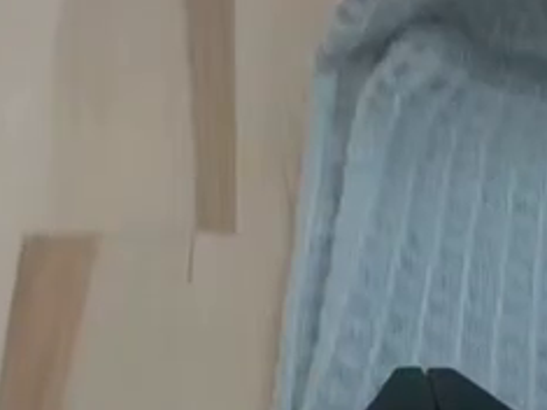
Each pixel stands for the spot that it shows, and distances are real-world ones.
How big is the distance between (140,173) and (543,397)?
0.322 ft

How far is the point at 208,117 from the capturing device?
18.3cm

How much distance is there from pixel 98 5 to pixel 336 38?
63mm

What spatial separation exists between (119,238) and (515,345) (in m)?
0.085

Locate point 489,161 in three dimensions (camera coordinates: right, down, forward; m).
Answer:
(0.050, -0.010, 0.172)

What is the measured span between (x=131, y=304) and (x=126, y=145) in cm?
4.1

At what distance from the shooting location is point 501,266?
0.514 ft

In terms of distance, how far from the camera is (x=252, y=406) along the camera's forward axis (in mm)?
140

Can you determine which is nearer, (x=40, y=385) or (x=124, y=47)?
(x=40, y=385)

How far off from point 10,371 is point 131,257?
3.2 centimetres

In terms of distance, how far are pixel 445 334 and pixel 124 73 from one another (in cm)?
10.1

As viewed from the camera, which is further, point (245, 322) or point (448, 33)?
point (448, 33)

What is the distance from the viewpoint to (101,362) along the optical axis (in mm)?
146

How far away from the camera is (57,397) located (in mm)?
141

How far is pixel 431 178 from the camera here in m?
0.169

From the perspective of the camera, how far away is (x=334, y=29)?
19.5 cm

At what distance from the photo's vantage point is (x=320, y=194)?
6.61 inches

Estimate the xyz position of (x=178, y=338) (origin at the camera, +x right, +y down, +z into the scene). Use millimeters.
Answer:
(-18, 26, 149)

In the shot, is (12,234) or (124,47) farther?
(124,47)

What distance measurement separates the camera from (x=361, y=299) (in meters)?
0.151

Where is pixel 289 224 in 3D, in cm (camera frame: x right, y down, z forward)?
(0.4, 0.4, 16.5)
